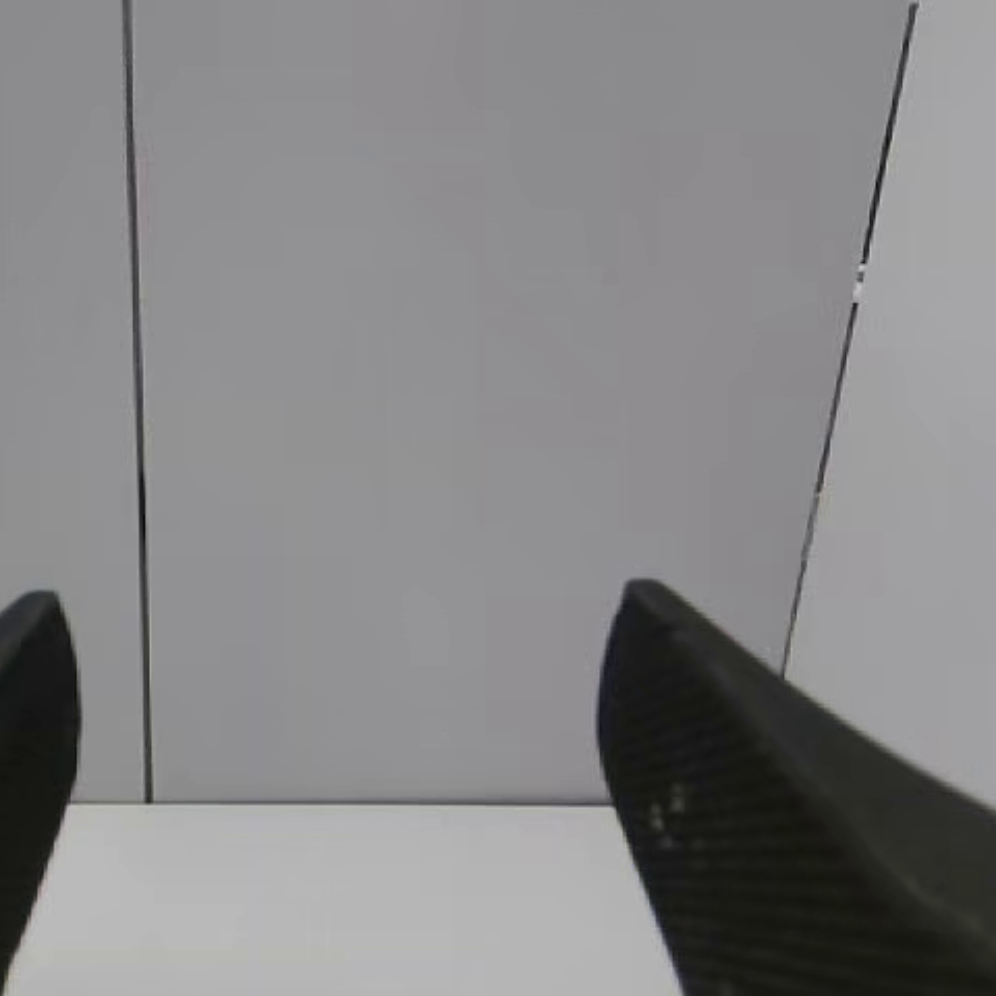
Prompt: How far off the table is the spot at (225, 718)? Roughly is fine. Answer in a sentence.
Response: It's 6 cm up.

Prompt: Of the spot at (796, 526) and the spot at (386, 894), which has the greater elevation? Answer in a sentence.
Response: The spot at (796, 526) is higher.

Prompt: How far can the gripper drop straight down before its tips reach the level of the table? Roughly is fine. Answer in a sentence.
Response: The tips are 35 cm up.

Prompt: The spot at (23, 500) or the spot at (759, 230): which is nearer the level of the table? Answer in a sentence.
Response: The spot at (23, 500) is lower.

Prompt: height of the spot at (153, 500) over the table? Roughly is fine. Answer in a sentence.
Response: It's 20 cm up.

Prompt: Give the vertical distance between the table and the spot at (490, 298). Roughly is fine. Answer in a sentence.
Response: It's 32 cm up.

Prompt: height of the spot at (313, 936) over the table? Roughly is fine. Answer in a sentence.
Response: Its height is 0 cm.

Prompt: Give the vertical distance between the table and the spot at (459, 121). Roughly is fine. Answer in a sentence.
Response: It's 41 cm up.

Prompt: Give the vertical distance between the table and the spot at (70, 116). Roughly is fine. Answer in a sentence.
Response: It's 41 cm up.

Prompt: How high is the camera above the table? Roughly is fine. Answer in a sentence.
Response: The camera is at 41 cm.

